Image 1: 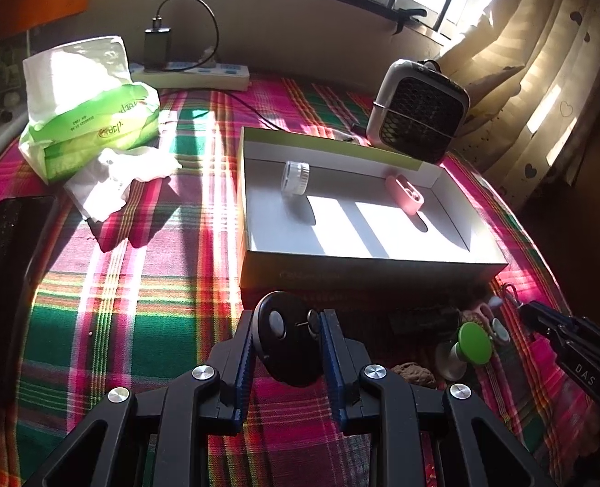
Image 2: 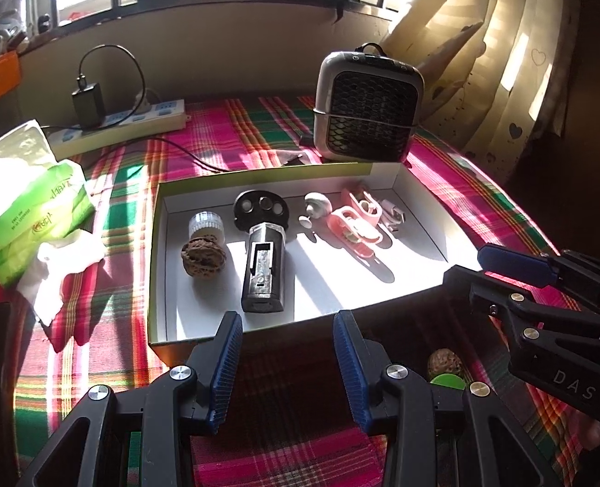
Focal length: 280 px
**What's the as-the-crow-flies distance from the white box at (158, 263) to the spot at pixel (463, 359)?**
roughly 0.232 metres

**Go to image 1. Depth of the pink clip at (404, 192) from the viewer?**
roughly 0.273 metres

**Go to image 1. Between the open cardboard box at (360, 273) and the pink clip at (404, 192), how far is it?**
roughly 0.137 metres

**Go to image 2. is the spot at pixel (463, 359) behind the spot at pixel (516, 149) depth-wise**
no

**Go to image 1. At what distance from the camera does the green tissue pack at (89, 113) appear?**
roughly 0.193 metres

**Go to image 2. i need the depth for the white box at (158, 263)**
roughly 0.179 metres

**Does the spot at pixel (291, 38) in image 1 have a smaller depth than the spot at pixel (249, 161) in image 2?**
no

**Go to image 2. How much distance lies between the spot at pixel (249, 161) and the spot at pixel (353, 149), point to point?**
roughly 0.120 metres

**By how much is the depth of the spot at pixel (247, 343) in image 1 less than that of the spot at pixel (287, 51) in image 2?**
0.390 metres

